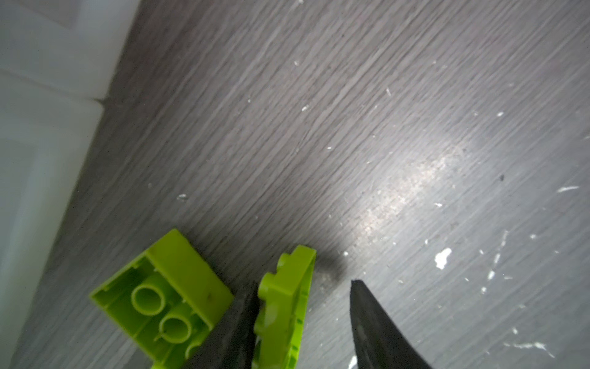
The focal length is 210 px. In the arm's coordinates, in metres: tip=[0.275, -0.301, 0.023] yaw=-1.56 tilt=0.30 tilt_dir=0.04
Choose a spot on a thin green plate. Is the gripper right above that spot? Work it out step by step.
Thin green plate: at (285, 303)
Going straight down, the gripper lands at: (300, 295)
Error right in the image ≈ -0.005 m
Error up in the image ≈ 0.014 m, ignoring height (the point only appears below the landing spot because of the viewpoint)
Image right, in the arm's axes = (cos(yaw), sin(yaw)) = (cos(-1.56), sin(-1.56)) = (0.011, -1.000)
Image up, in the arm's axes = (-sin(yaw), cos(yaw)) = (1.000, 0.011)
Move = error right * image right + error up * image up = -0.005 * (0.011, -1.000) + 0.014 * (1.000, 0.011) = (0.014, 0.005) m
New position = tip + move = (0.275, -0.301) + (0.014, 0.005) = (0.289, -0.296) m
Distance to move = sqrt(0.014^2 + 0.005^2) = 0.015 m
Lined up (within 0.02 m)? 0.015 < 0.02, so yes
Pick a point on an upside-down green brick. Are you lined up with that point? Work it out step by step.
Upside-down green brick: at (160, 297)
Going straight down, the gripper lands at: (300, 295)
Error right in the image ≈ -0.058 m
Error up in the image ≈ 0.006 m
Image right, in the arm's axes = (cos(yaw), sin(yaw)) = (cos(-1.56), sin(-1.56)) = (0.011, -1.000)
Image up, in the arm's axes = (-sin(yaw), cos(yaw)) = (1.000, 0.011)
Move = error right * image right + error up * image up = -0.058 * (0.011, -1.000) + 0.006 * (1.000, 0.011) = (0.005, 0.058) m
New position = tip + move = (0.275, -0.301) + (0.005, 0.058) = (0.280, -0.243) m
Distance to move = sqrt(0.005^2 + 0.058^2) = 0.058 m
Lined up (within 0.02 m)? 0.058 >= 0.02, so no
